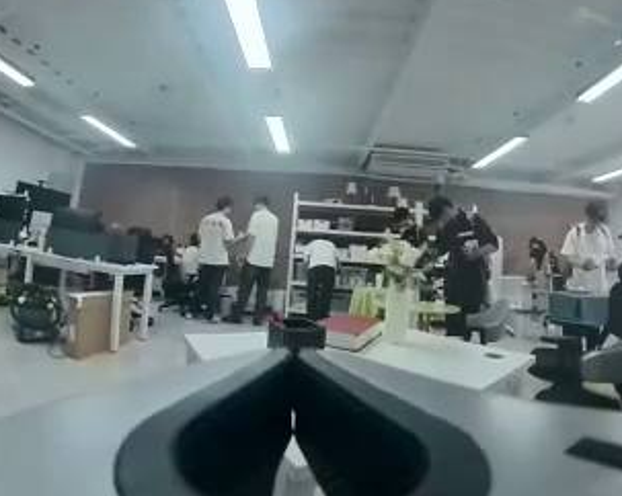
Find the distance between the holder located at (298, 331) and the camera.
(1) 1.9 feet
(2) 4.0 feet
1
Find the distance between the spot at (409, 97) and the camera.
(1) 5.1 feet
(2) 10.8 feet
2
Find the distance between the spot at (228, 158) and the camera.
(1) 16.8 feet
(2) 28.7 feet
1
